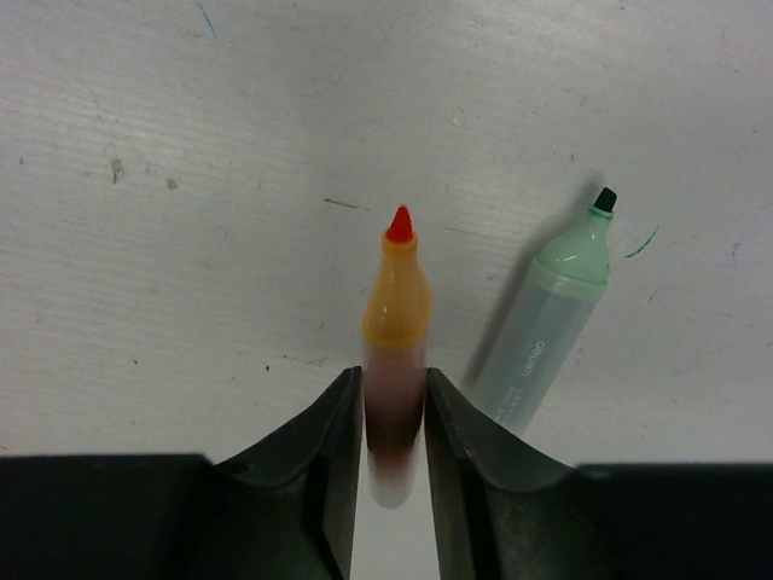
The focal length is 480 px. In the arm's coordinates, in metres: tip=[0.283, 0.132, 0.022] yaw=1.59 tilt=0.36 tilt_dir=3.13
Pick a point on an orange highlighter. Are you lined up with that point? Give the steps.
Orange highlighter: pixel (393, 351)
Going straight down, the gripper lands at: (391, 354)
Error right in the image ~ 0.001 m
Error up in the image ~ 0.016 m
Image right, in the arm's axes = (cos(yaw), sin(yaw)) = (cos(1.59), sin(1.59)) = (-0.019, 1.000)
Image up, in the arm's axes = (-sin(yaw), cos(yaw)) = (-1.000, -0.019)
Move = error right * image right + error up * image up = 0.001 * (-0.019, 1.000) + 0.016 * (-1.000, -0.019) = (-0.016, 0.001) m
New position = tip + move = (0.283, 0.132) + (-0.016, 0.001) = (0.267, 0.133) m
Length of the move = sqrt((-0.016)**2 + 0.001**2) = 0.016 m
Lined up (within 0.02 m)? 0.016 < 0.02, so yes
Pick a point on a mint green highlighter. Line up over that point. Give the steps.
Mint green highlighter: pixel (564, 284)
Going straight down, the gripper lands at: (391, 354)
Error right in the image ~ 0.050 m
Error up in the image ~ 0.024 m
Image right, in the arm's axes = (cos(yaw), sin(yaw)) = (cos(1.59), sin(1.59)) = (-0.019, 1.000)
Image up, in the arm's axes = (-sin(yaw), cos(yaw)) = (-1.000, -0.019)
Move = error right * image right + error up * image up = 0.050 * (-0.019, 1.000) + 0.024 * (-1.000, -0.019) = (-0.025, 0.050) m
New position = tip + move = (0.283, 0.132) + (-0.025, 0.050) = (0.258, 0.182) m
Length of the move = sqrt((-0.025)**2 + 0.050**2) = 0.056 m
Already lined up (within 0.02 m)? 0.056 >= 0.02, so no
